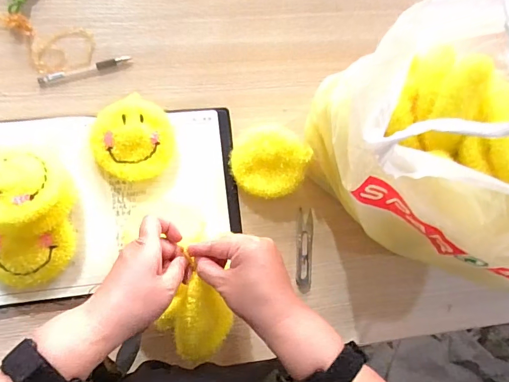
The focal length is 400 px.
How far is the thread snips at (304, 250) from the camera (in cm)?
61.7
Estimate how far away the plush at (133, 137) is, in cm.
58.0
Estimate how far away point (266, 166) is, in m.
0.57
